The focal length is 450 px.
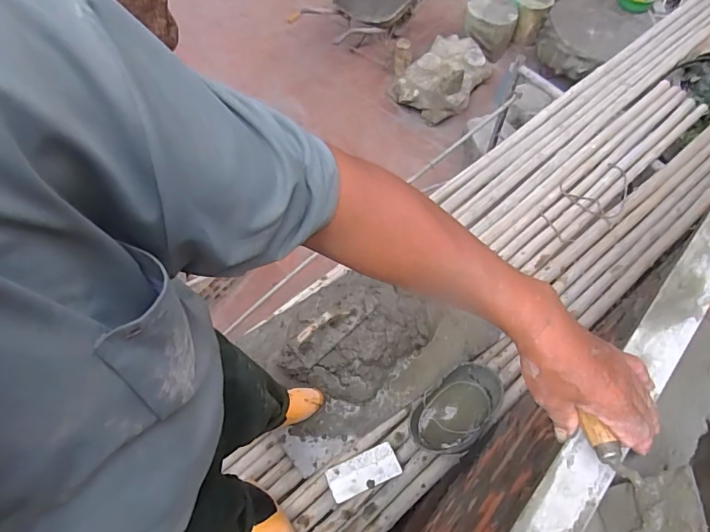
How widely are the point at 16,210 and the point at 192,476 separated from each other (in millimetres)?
272

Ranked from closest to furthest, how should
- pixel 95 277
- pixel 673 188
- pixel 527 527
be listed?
pixel 95 277, pixel 527 527, pixel 673 188

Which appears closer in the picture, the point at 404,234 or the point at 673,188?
the point at 404,234

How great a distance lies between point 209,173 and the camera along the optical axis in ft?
0.91

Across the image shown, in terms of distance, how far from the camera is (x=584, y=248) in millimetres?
1733

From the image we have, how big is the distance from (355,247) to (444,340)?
3.913 feet

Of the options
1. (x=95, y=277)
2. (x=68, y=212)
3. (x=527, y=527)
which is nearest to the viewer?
(x=68, y=212)

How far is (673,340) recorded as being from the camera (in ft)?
1.45

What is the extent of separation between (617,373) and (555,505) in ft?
0.42

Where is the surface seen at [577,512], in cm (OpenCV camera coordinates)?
(19.7, 21.7, 36.1)

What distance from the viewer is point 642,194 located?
1.88 metres

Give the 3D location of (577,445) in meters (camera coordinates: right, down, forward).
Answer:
(0.209, 0.168, 0.390)

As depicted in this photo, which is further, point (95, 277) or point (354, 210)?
point (354, 210)

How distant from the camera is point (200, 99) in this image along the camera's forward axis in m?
0.27

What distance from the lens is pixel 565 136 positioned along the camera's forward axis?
2008mm

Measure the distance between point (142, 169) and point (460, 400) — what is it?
4.233ft

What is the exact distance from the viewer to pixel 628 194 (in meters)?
1.89

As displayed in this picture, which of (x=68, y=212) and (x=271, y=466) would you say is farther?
(x=271, y=466)

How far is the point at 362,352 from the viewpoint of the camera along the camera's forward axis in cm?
138.7

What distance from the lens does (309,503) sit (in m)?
1.26

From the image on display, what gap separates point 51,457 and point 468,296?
289 millimetres

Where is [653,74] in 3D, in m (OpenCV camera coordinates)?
(1.531, -0.966, 2.314)

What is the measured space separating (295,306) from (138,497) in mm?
1261
